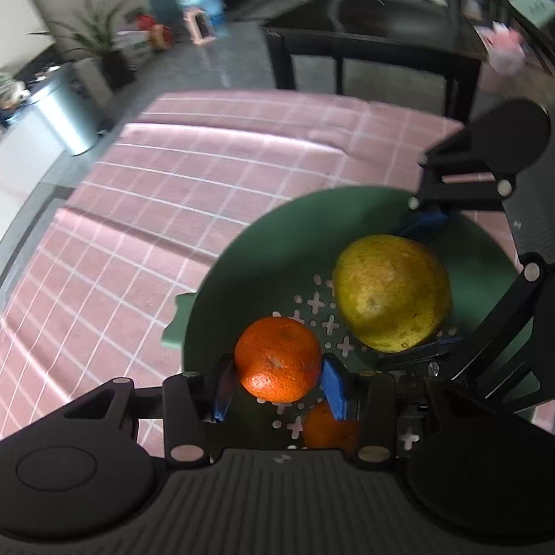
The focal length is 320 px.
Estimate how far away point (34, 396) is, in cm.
24.2
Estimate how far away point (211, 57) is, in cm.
136.4
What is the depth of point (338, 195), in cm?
18.4
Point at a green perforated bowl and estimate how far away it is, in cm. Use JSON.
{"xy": [280, 239], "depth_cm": 19.8}
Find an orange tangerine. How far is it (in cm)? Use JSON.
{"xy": [278, 360], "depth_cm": 12.2}
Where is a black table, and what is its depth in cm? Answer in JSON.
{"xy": [366, 47], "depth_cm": 41.0}
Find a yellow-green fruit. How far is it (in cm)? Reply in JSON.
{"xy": [391, 293], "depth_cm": 13.5}
